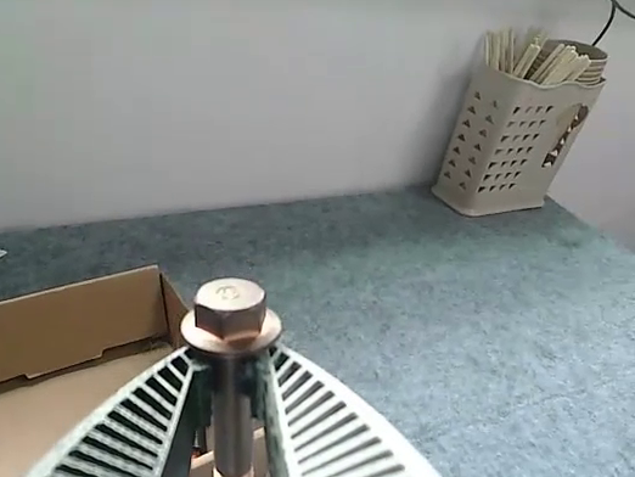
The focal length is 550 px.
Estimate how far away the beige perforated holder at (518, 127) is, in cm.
58.4
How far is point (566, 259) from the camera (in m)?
0.606
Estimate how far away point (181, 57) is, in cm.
46.4
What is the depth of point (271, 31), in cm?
48.4
